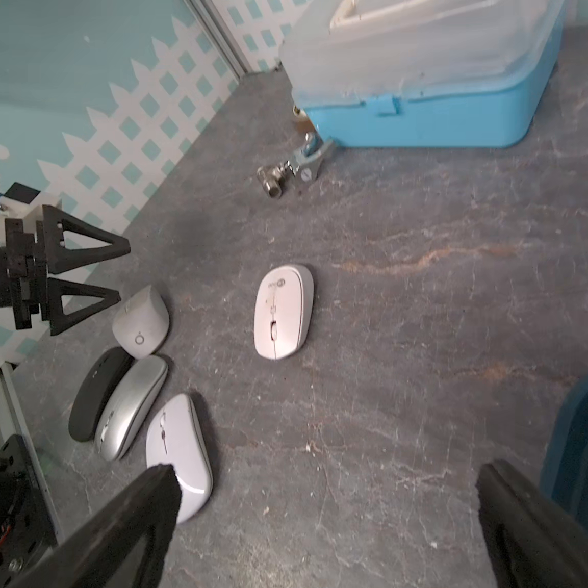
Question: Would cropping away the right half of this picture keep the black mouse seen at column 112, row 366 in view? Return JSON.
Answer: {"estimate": "yes"}

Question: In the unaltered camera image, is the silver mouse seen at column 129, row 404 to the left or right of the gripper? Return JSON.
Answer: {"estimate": "left"}

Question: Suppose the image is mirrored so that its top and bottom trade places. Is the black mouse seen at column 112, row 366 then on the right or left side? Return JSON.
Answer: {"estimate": "left"}

